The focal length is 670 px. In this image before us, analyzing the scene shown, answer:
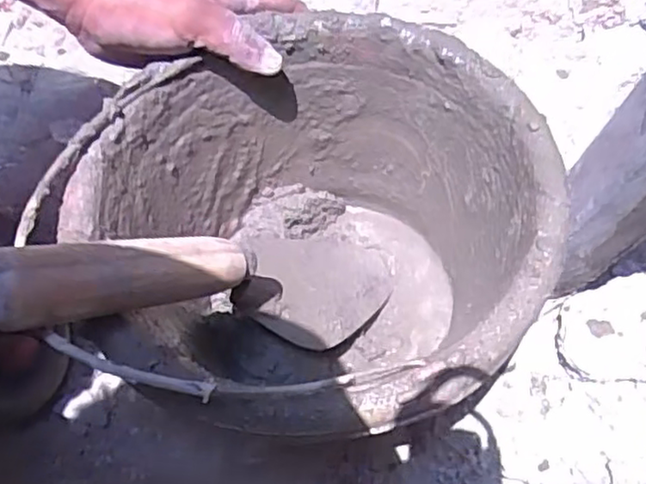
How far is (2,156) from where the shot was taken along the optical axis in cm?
57.7

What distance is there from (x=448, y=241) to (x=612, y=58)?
263mm

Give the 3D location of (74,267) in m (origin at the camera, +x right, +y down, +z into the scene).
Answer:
(-0.101, 0.011, 0.285)

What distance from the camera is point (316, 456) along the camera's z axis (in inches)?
17.06

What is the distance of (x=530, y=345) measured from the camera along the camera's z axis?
0.458 m

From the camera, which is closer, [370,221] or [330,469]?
[330,469]

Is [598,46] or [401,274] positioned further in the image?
[598,46]

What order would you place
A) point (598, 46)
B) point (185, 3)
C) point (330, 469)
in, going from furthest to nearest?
1. point (598, 46)
2. point (330, 469)
3. point (185, 3)

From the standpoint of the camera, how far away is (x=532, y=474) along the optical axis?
0.425 m

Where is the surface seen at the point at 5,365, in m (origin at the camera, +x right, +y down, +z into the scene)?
(-0.209, 0.083, 0.462)

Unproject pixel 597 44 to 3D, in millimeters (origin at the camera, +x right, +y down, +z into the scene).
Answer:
(247, -178, 595)

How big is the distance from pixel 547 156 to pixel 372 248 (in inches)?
6.90

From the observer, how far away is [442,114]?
41.7 centimetres

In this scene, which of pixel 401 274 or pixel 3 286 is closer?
pixel 3 286

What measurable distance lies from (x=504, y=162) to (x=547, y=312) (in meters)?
0.143

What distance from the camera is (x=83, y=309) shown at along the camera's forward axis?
291 mm

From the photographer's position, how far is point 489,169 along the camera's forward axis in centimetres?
39.8

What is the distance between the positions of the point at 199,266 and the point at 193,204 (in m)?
0.118

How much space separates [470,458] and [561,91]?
1.072ft

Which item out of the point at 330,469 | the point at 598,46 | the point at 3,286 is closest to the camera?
the point at 3,286

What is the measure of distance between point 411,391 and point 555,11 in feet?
1.516

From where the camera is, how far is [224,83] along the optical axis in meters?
0.413

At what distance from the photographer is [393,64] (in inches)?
16.22
